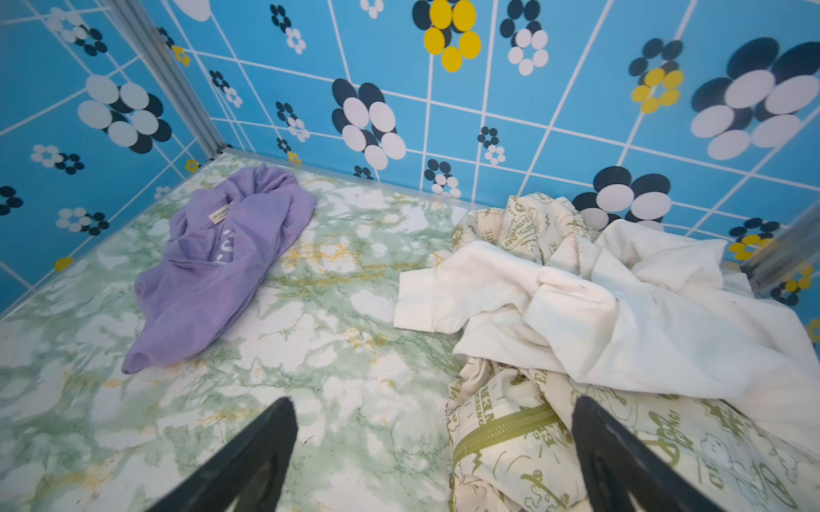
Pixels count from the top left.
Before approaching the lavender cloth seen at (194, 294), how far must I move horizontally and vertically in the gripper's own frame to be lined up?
Move the gripper 32.6 centimeters to the left and 14.6 centimeters down.

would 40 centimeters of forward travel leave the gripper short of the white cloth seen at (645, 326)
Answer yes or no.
No.

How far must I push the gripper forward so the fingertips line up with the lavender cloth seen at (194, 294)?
The lavender cloth seen at (194, 294): 27.1 centimeters.

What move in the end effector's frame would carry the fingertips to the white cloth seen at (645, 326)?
In the tool frame, the offset from the fingertips to the white cloth seen at (645, 326) is 21.8 centimeters to the right, 10.7 centimeters down and 15.9 centimeters forward.

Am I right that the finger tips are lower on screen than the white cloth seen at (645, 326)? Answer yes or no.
Yes.

